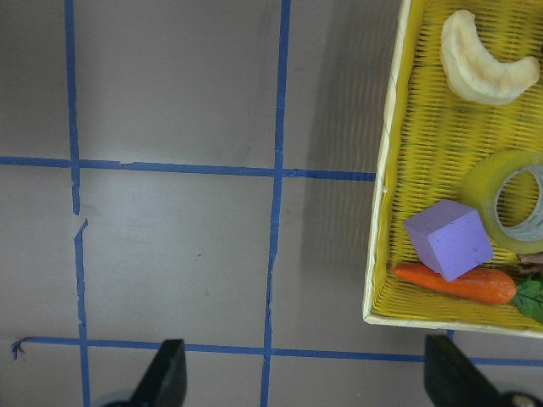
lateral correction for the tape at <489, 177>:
Right: 22.2cm
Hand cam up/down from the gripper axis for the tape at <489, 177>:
Up
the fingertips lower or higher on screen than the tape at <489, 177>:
Lower
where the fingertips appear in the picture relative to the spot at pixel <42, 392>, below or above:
Above
